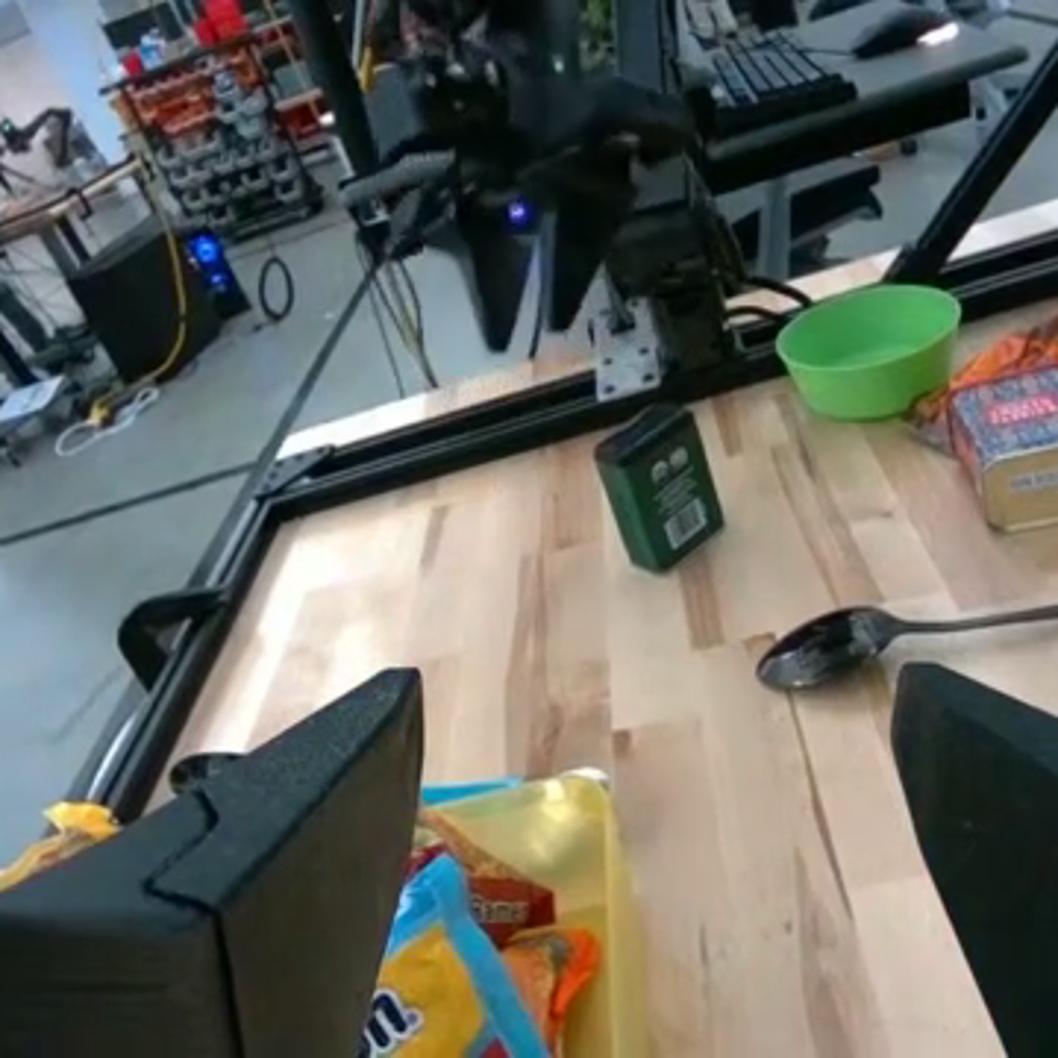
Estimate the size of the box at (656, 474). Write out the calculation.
Real size: about 8.8 cm
Edge pixels: (636, 416), (685, 557)
Size in pixels = sqrt((685 - 636)^2 + (557 - 416)^2) = 149 px
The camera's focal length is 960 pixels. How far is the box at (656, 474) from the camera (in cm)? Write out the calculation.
Distance = focal length * real size / size in pixels = 960 * 8.8 / 149 = 56.7 cm
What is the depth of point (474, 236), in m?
0.513
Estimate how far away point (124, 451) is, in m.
3.978
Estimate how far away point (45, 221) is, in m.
4.598
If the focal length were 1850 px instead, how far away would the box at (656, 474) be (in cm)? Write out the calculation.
Distance = focal length * real size / size in pixels = 1850 * 8.8 / 149 = 109.3 cm
